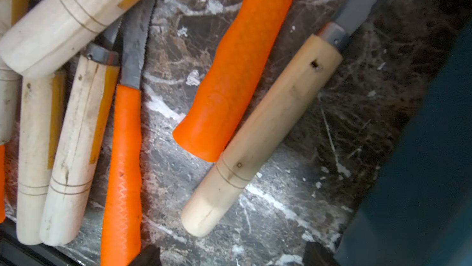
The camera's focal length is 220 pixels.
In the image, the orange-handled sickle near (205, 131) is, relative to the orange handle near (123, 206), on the right.
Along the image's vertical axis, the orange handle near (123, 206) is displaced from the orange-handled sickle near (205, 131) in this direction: down.
